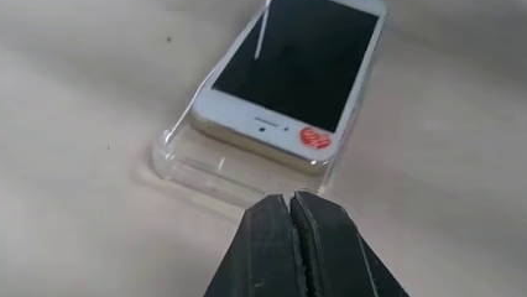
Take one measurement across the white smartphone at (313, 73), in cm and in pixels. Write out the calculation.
Physical span ≈ 5.6 cm
Edges: (234, 44), (361, 91)
Span in the image = sqrt((361 - 234)^2 + (91 - 44)^2) = 135 px
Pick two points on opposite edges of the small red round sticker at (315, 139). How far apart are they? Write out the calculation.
Physical span ≈ 1.1 cm
Edges: (299, 133), (329, 144)
Span in the image = sqrt((329 - 299)^2 + (144 - 133)^2) = 32 px
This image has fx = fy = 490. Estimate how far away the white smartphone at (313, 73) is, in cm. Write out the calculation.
Depth = focal length * physical span / span in the image = 490 * 5.6 / 135 = 20.3 cm
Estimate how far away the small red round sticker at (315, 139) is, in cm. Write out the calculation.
Depth = focal length * physical span / span in the image = 490 * 1.1 / 32 = 16.8 cm
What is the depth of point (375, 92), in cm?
20.9
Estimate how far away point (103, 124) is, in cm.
16.9
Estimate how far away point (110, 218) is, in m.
0.142
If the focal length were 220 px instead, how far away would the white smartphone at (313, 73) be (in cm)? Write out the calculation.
Depth = focal length * physical span / span in the image = 220 * 5.6 / 135 = 9.1 cm
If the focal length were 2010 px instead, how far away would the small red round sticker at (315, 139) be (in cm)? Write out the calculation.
Depth = focal length * physical span / span in the image = 2010 * 1.1 / 32 = 69.1 cm
